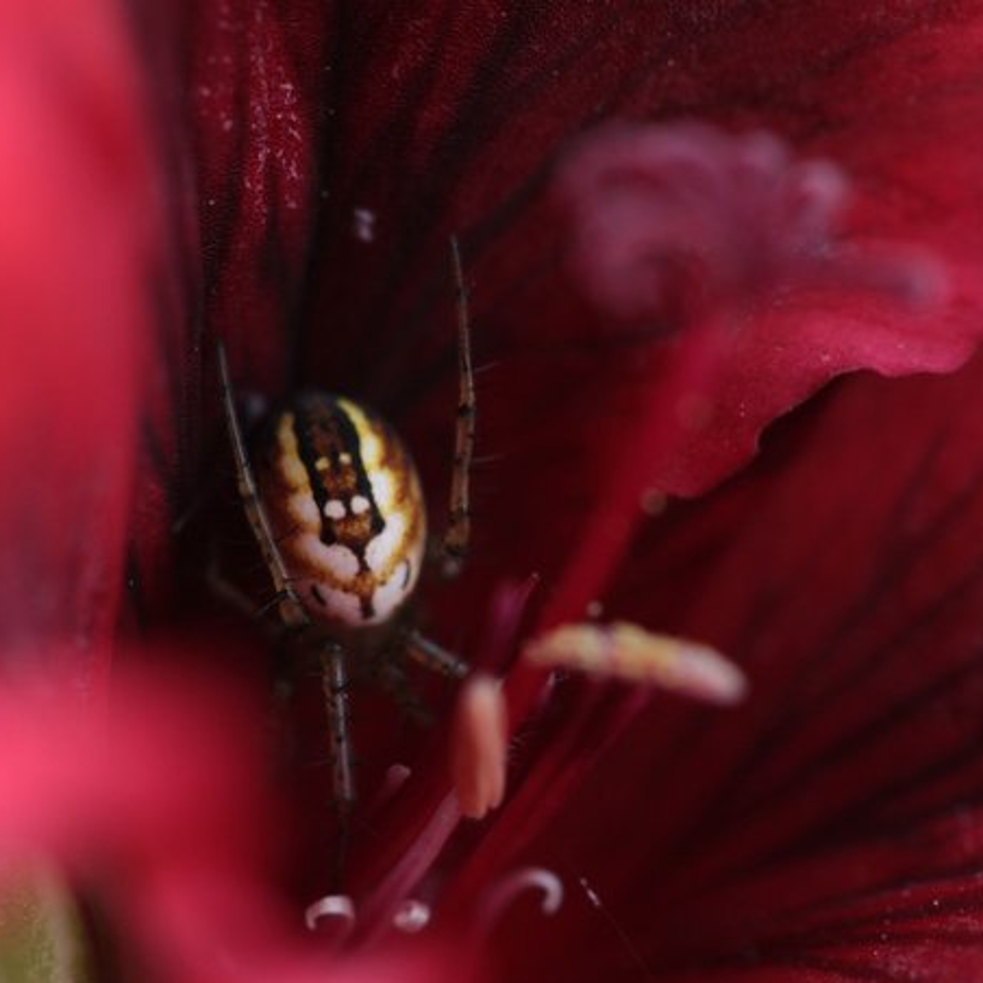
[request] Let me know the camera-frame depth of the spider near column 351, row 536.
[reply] 2.9 inches
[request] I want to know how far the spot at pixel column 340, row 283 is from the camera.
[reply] 2.9 inches
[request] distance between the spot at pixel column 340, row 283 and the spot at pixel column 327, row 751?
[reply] 0.3 inches
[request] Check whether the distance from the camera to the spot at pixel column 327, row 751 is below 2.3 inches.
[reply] no
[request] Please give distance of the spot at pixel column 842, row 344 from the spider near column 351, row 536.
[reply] 0.4 inches
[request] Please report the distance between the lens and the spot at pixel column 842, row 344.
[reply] 2.9 inches
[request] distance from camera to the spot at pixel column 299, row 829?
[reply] 2.9 inches
